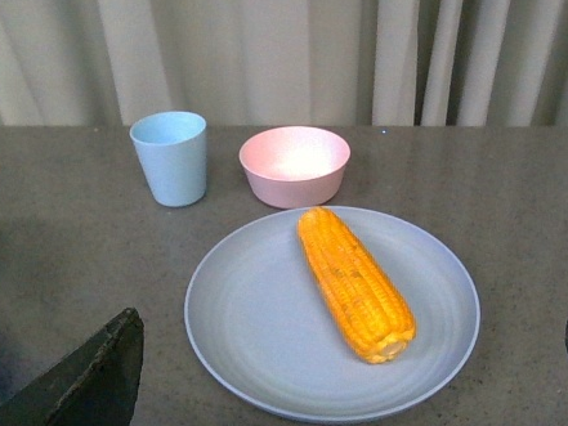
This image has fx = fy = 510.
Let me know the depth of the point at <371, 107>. Looks like 0.720m.
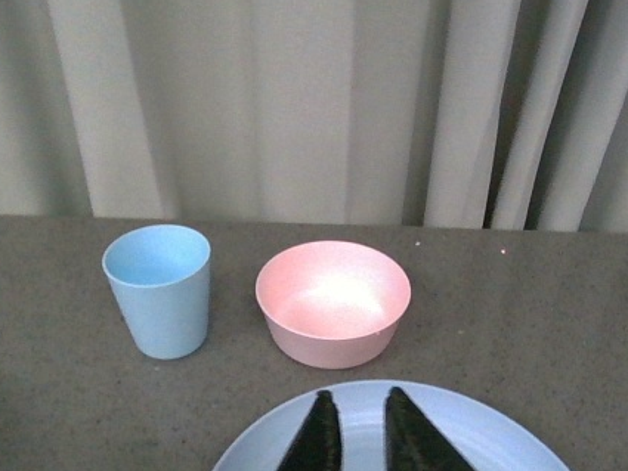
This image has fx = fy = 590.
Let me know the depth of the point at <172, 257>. Looks like 0.463m.
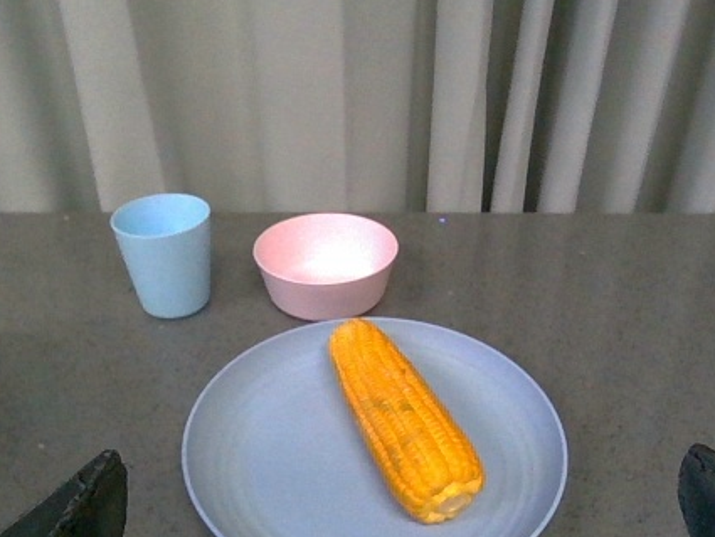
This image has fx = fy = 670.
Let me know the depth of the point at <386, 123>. Looks like 0.687m.
